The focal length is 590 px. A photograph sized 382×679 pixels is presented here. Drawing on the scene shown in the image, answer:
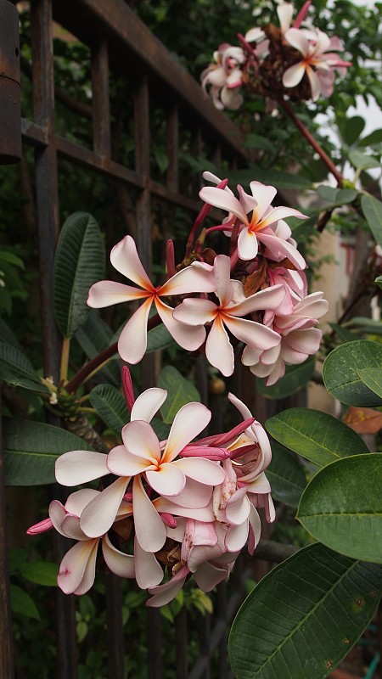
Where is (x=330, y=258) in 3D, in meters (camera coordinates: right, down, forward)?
(0.80, -0.47, 3.38)

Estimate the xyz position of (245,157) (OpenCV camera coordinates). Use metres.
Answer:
(0.17, -0.56, 1.81)

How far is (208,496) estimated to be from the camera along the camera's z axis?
46cm

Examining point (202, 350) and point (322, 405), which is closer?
point (202, 350)

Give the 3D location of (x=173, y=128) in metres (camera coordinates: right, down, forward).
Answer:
(-0.04, -0.46, 1.28)

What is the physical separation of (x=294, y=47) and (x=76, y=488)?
998 millimetres

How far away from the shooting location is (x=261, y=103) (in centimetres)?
170

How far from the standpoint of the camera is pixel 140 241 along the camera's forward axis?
1.07 meters

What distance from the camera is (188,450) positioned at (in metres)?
0.48

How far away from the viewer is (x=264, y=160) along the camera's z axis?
2000mm

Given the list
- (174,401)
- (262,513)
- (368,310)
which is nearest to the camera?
(174,401)

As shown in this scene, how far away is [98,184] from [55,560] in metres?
1.31

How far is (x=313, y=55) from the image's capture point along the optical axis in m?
1.12

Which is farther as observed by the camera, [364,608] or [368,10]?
[368,10]

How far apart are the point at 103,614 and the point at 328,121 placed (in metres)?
1.87

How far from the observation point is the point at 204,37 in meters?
2.03

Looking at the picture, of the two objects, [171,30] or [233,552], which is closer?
[233,552]

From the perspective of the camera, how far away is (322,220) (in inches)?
49.6

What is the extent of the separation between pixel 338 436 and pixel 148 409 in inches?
9.7

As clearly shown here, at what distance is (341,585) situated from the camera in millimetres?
558

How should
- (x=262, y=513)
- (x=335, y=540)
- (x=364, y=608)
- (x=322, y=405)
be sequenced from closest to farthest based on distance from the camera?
(x=335, y=540), (x=364, y=608), (x=262, y=513), (x=322, y=405)

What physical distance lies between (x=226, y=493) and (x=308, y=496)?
0.21 feet

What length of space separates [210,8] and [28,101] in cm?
72
